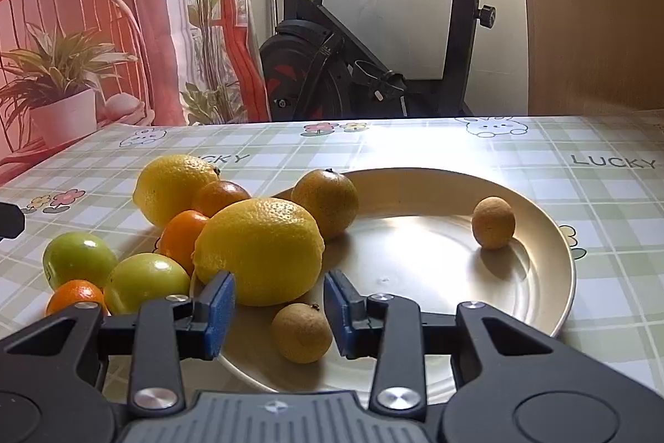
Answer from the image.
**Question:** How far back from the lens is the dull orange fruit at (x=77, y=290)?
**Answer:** 19.4 cm

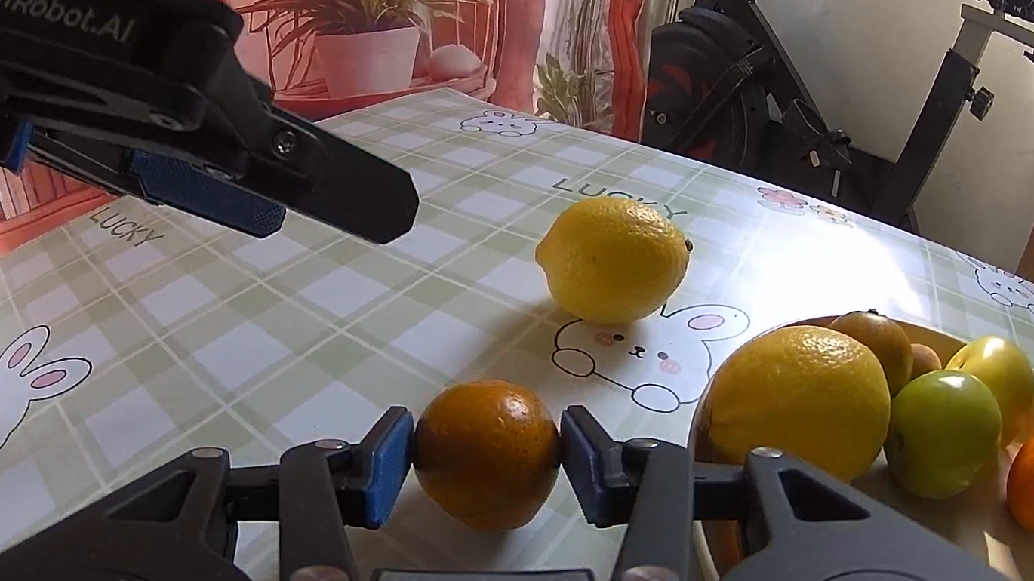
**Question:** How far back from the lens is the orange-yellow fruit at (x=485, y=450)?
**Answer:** 12.3 cm

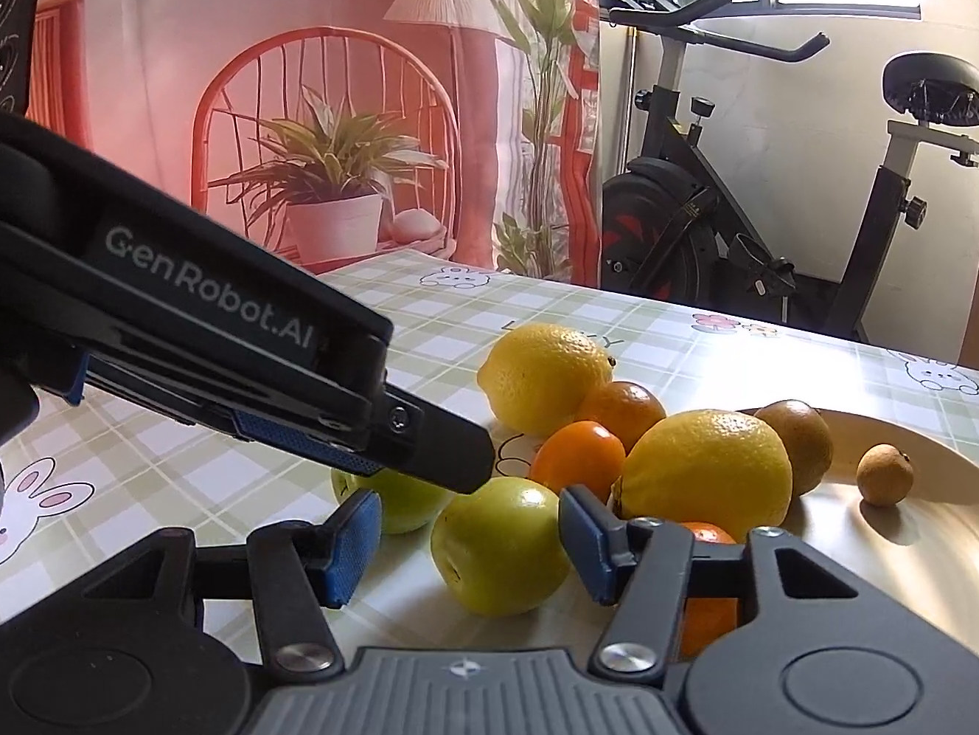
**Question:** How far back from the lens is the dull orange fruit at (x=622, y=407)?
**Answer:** 22.0 cm

